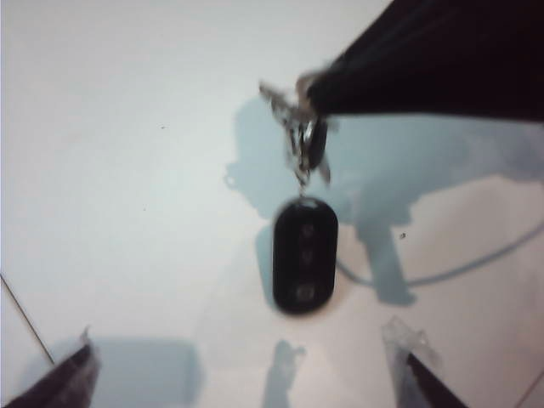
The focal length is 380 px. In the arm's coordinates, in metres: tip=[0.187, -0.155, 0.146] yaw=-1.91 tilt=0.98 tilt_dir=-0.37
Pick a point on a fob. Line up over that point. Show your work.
Fob: at (307, 224)
Spot straight below the gripper: (246, 381)
Gap right in the picture ~ 0.027 m
Gap up in the picture ~ 0.071 m
Picture right, in the arm's axes = (cos(yaw), sin(yaw)) = (cos(-1.91), sin(-1.91)) = (-0.333, -0.943)
Picture up, in the arm's axes = (-sin(yaw), cos(yaw)) = (0.943, -0.333)
Move = gap right * picture right + gap up * picture up = 0.027 * (-0.333, -0.943) + 0.071 * (0.943, -0.333) = (0.058, -0.049) m
Goal = tip + move = (0.187, -0.155) + (0.058, -0.049) = (0.245, -0.204) m
Distance to move = sqrt(0.058**2 + (-0.049)**2) = 0.076 m
Already lined up (within 0.02 m)? 0.076 >= 0.02, so no
